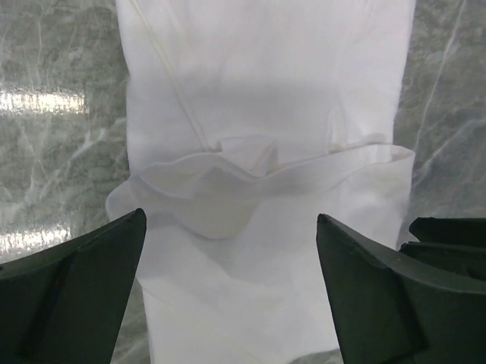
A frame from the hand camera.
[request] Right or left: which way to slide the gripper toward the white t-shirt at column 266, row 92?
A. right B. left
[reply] A. right
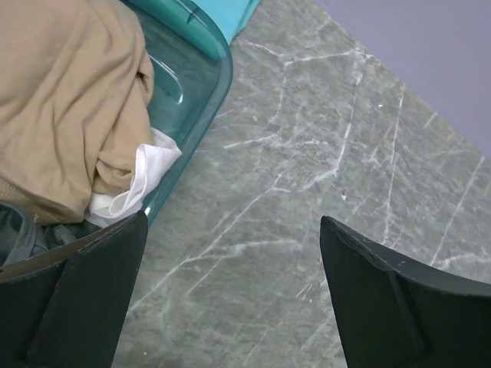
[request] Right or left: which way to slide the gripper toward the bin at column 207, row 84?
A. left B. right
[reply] A. left
